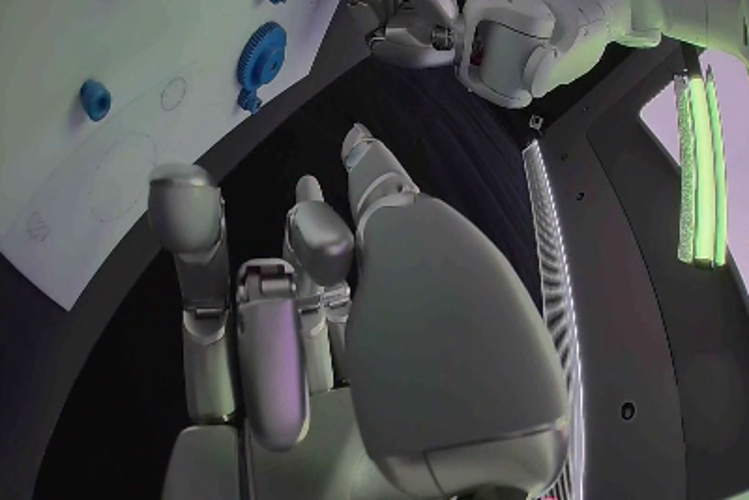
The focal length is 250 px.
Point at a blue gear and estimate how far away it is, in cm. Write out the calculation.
Pixel: (259, 64)
Endpoints: (240, 103), (278, 26)
Size in the image = √((278 − 240)² + (103 − 26)²) = 86 px
Real size ≈ 7.5 cm
Distance from the camera = focal length × real size ÷ size in the image = 250 × 7.5 ÷ 86 = 21.8 cm
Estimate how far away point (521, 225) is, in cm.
192.2
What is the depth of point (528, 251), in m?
1.908
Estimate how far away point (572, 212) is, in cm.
194.0
